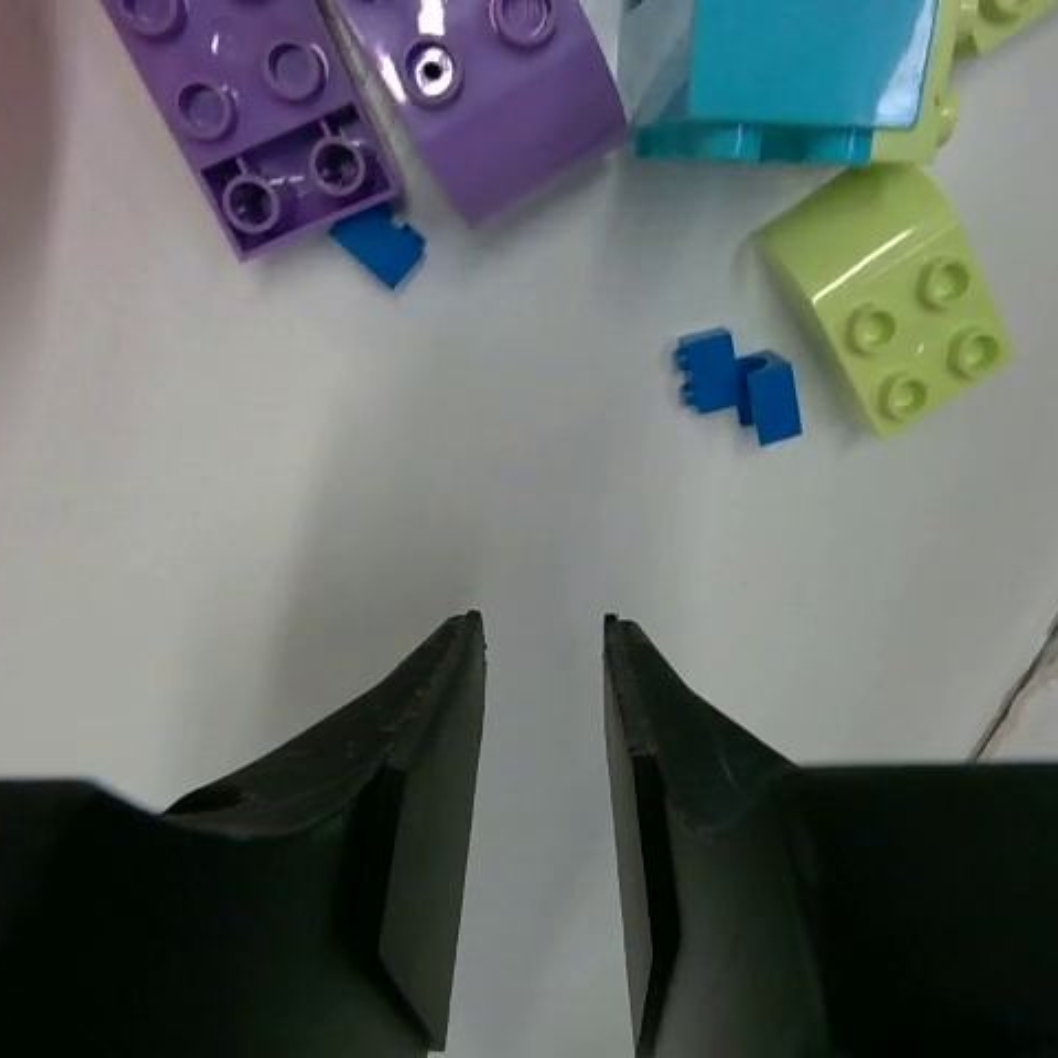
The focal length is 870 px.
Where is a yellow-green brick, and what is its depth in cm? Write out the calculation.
Pixel: (871, 263)
Edges: (828, 185), (954, 395)
Size in pixels = √((954 − 828)² + (395 − 185)²) = 245 px
Physical size ≈ 4.9 cm
Depth = focal length × physical size ÷ size in pixels = 870 × 4.9 ÷ 245 = 17.4 cm
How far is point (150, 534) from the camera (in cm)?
18.8
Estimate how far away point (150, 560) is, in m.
0.190
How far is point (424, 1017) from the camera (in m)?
0.094
